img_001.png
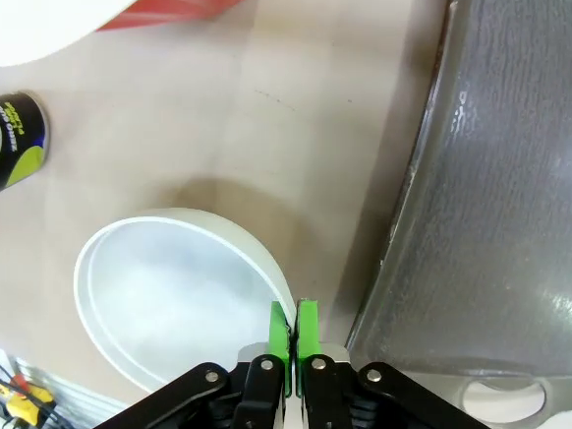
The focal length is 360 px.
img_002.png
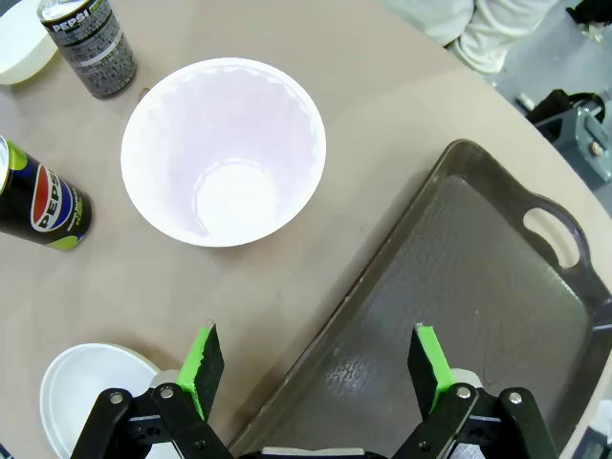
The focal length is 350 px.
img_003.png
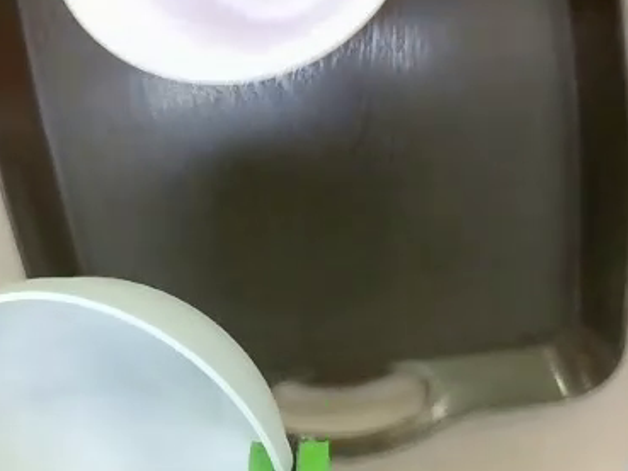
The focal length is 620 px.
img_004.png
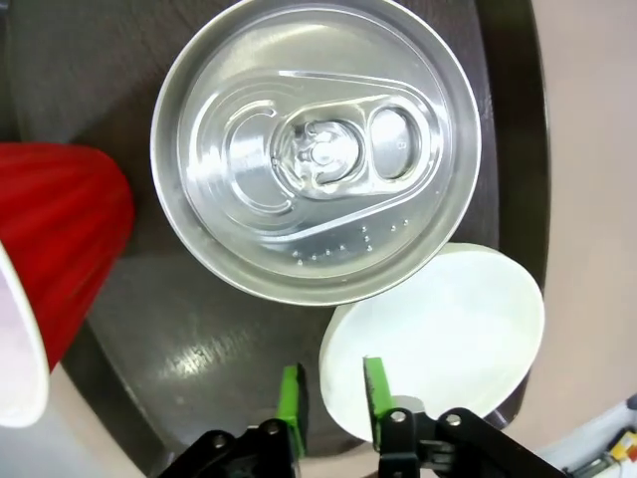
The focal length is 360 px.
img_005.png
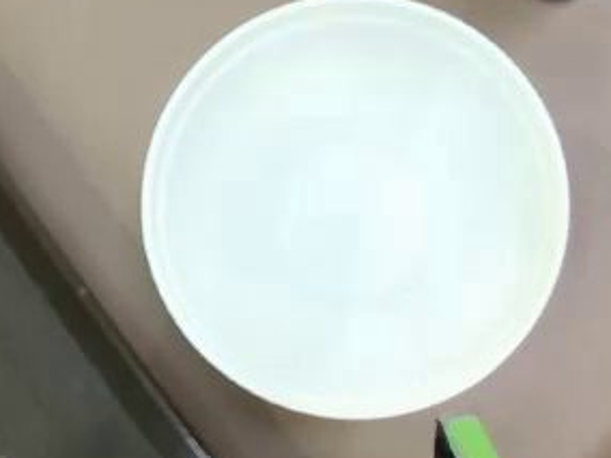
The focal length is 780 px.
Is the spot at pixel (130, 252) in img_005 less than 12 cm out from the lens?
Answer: no
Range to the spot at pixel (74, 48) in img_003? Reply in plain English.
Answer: The distance from the camera to the spot at pixel (74, 48) in img_003 is 26.9 cm.
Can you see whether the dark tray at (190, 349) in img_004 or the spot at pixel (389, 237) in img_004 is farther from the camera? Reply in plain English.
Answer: Of the dark tray at (190, 349) in img_004 and the spot at pixel (389, 237) in img_004, the more remote from the camera is the dark tray at (190, 349) in img_004.
